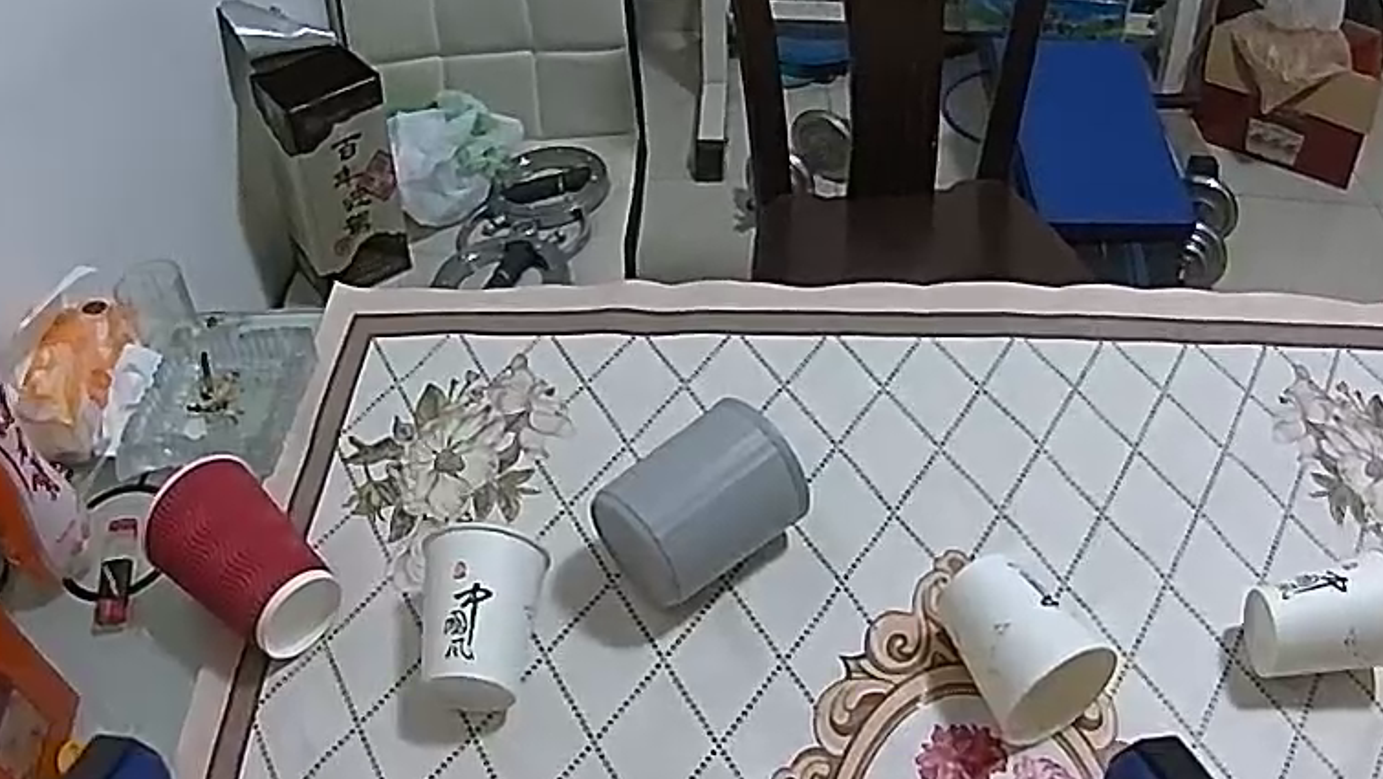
Q1. Slicing the image top to bottom at a point between the white paper cup near (1349, 614) and the red paper cup near (218, 532), would the white paper cup near (1349, 614) be in the right or left half?
1) right 2) left
A1. 1) right

Q2. If this photo were rotated 180 degrees, would the red paper cup near (218, 532) end up left of centre?
1) no 2) yes
A2. 1) no

Q3. If I drag the white paper cup near (1349, 614) straight away from the grey cup near (707, 499), which way does it move in the image, right or left?
1) left 2) right
A3. 2) right

